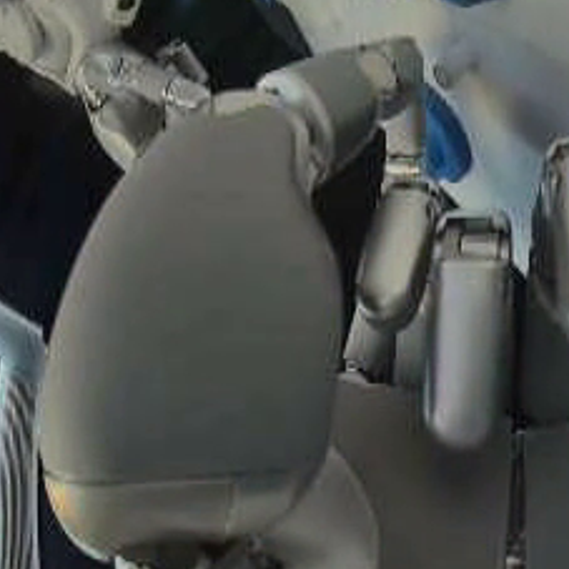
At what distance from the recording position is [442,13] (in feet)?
0.311

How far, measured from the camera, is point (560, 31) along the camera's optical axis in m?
0.050

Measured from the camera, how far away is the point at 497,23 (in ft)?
0.220

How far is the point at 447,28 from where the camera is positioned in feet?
0.327

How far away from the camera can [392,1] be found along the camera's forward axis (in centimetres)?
12.0

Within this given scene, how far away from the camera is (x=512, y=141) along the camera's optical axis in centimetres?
11.1

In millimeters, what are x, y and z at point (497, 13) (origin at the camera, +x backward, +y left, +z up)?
(-65, -57, 56)

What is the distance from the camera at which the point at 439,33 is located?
0.106 metres

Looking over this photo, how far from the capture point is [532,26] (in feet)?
0.185

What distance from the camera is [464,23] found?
8.8cm
